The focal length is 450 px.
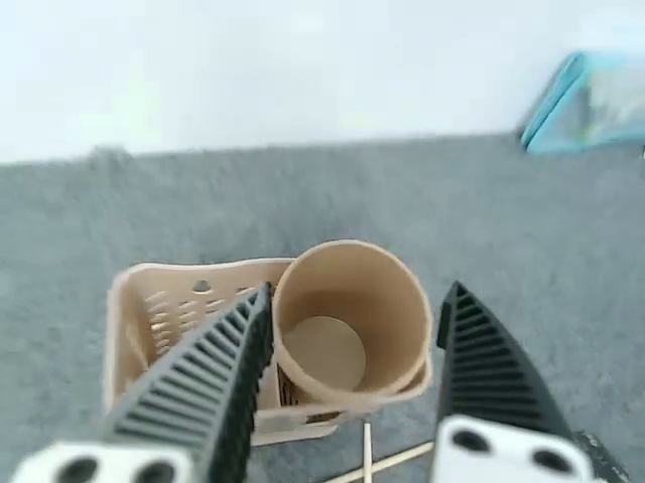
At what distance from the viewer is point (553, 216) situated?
0.557 m

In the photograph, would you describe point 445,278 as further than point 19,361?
Yes

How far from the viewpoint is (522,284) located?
0.490m

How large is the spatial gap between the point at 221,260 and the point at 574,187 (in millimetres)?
467

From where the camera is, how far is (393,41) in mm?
411

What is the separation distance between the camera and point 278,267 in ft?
0.895

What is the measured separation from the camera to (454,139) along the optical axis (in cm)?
58.3

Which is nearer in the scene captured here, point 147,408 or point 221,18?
point 147,408

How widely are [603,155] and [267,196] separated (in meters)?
0.496

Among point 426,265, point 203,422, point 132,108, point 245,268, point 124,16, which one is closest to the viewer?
point 203,422

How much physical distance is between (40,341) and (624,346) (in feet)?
1.803

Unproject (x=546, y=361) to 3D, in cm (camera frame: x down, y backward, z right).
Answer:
(11.7, -44.8, 22.2)

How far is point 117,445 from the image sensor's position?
0.255 feet

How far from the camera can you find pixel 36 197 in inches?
15.60

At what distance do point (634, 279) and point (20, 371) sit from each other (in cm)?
62.2

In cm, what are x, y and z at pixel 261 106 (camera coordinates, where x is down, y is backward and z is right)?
(-13.1, -43.6, -5.7)

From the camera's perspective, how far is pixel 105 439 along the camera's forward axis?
0.261 ft

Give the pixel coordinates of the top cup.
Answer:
[348, 326]
